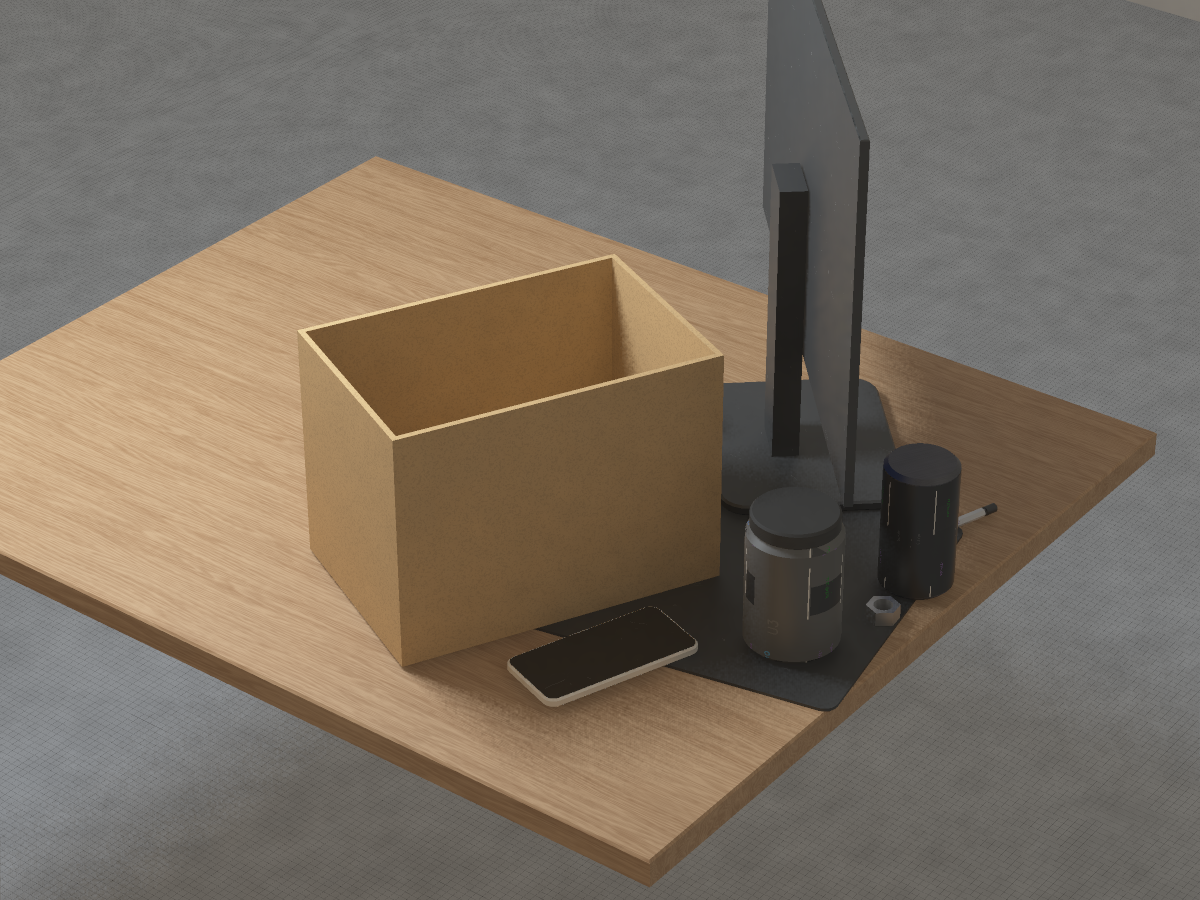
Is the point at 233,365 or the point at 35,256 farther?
the point at 35,256

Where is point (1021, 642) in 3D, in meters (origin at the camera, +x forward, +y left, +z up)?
(3.947, -0.521, -0.238)

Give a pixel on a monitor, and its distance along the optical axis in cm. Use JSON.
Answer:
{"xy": [809, 286], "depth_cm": 280.3}

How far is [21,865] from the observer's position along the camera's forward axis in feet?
11.75

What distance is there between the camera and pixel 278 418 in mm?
2997

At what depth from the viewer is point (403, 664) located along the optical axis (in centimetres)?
265.0

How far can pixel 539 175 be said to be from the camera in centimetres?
504.0

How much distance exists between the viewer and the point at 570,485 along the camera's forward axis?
264.1cm

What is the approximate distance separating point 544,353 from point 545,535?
222 mm

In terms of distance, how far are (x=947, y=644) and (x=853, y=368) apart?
141.3 centimetres

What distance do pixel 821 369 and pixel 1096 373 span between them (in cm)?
183.2

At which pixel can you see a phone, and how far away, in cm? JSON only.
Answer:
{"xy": [601, 656], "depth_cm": 264.8}

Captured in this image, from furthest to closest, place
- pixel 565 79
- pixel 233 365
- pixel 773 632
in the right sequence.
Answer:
pixel 565 79, pixel 233 365, pixel 773 632

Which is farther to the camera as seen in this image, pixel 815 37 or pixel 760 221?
pixel 760 221

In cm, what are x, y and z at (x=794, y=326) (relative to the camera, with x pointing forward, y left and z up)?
(284.2, -17.3, 11.0)

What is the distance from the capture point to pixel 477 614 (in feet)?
8.73

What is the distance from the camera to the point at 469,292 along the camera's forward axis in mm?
2744

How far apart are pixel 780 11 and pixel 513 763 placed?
2.579 ft

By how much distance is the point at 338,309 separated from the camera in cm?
317.5
